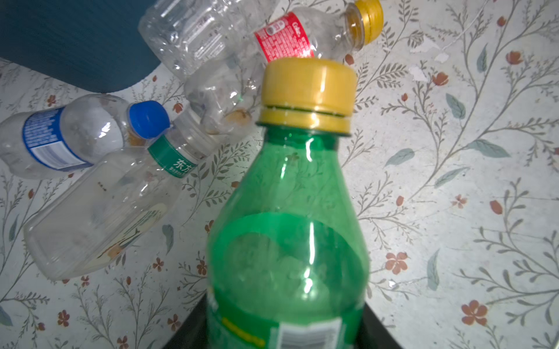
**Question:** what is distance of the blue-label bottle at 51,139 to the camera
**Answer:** 16.6 centimeters from the camera.

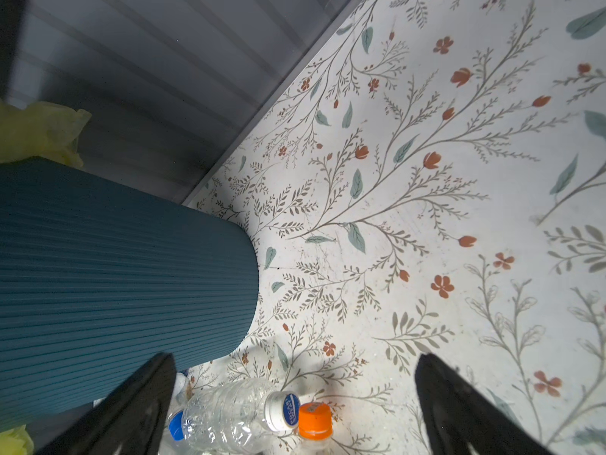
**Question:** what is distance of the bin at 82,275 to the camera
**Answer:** 19.3 centimeters from the camera.

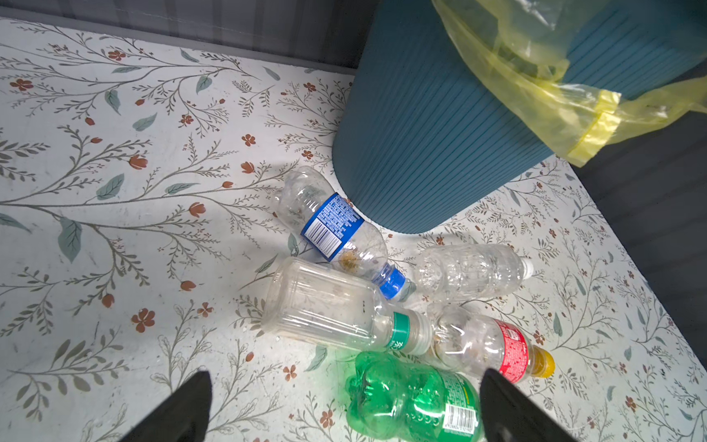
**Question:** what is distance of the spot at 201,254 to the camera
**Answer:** 25.9 centimeters from the camera.

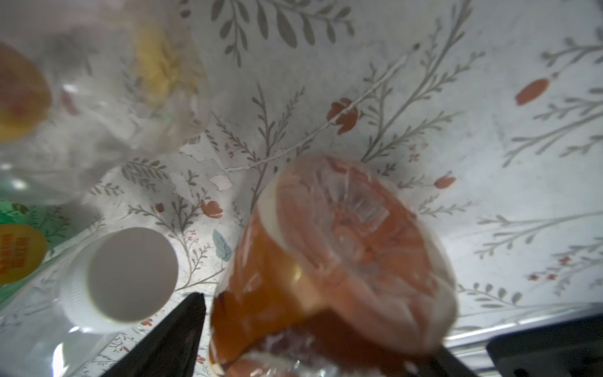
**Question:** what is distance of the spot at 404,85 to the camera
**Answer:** 7.4 centimeters from the camera.

